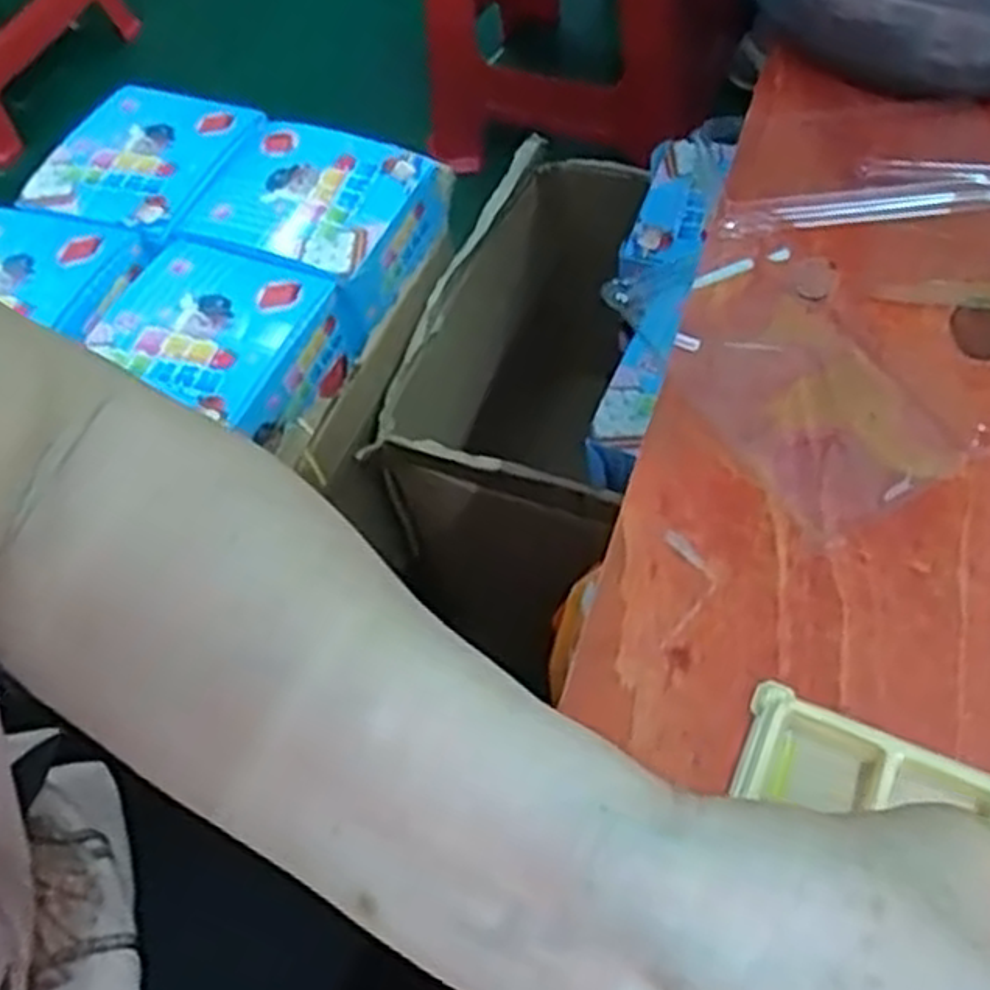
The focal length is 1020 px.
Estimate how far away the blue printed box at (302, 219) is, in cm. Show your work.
Edge pixels: (233, 152), (423, 262)
Real span ~ 18.7 cm
Span in pixels = sqrt((423 - 233)**2 + (262 - 152)**2) = 220 px
Depth = focal length * real span / span in pixels = 1020 * 18.7 / 220 = 86.7 cm
